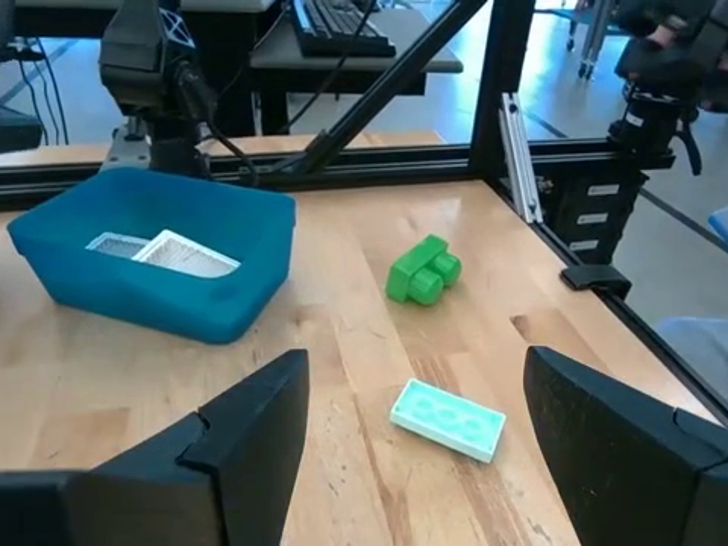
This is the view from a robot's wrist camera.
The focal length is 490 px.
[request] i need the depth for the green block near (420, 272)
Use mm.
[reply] 395 mm
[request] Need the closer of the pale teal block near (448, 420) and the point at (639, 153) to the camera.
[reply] The pale teal block near (448, 420)
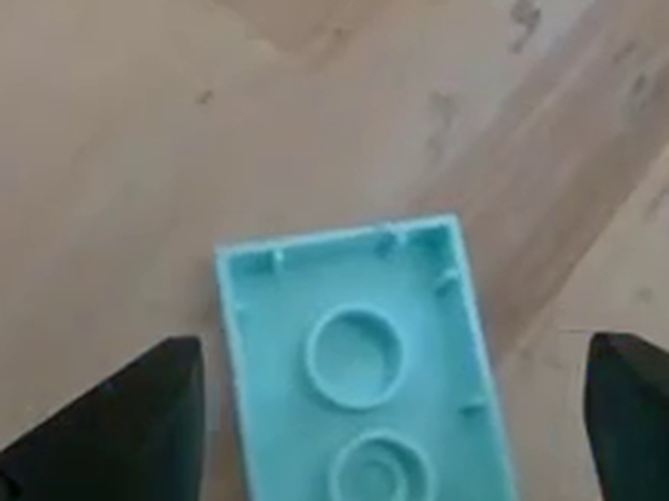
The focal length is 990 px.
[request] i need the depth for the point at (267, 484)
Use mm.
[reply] 118 mm
